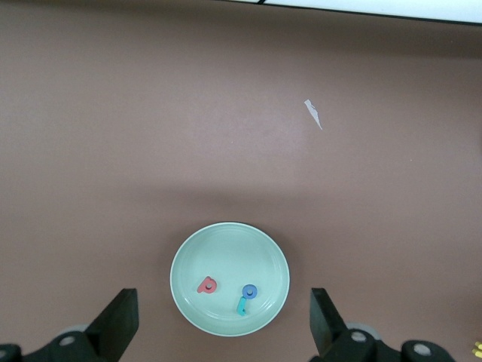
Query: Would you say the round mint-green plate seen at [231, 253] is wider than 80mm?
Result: yep
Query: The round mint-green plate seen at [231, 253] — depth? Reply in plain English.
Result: Close to 498mm.
